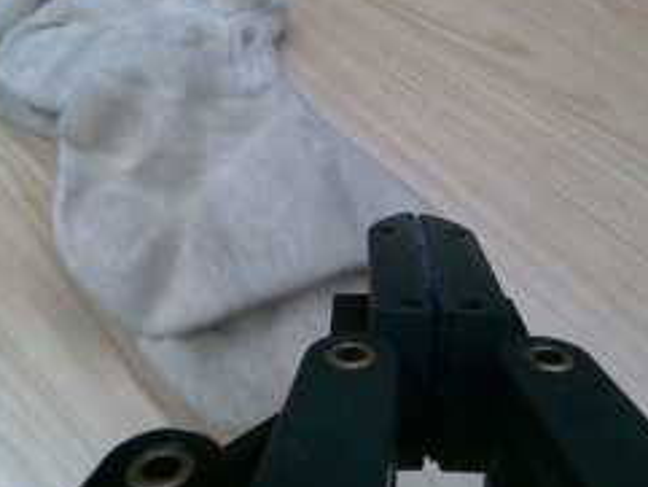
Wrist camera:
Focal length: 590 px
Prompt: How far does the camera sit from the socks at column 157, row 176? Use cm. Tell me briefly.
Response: The depth is 15.1 cm.

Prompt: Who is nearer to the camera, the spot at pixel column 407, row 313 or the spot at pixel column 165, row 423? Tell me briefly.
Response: The spot at pixel column 407, row 313.

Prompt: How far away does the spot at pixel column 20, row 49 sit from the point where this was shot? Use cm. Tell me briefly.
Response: Approximately 18.4 cm.

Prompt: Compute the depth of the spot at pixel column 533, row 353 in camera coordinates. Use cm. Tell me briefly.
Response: The depth is 7.1 cm.

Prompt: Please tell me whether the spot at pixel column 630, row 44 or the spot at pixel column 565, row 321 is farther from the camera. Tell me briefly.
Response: The spot at pixel column 630, row 44 lies farther out.

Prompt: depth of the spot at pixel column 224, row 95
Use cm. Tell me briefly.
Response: I'd say 17.9 cm.

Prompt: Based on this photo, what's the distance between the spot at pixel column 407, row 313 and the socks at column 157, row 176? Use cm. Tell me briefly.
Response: Close to 9.4 cm.

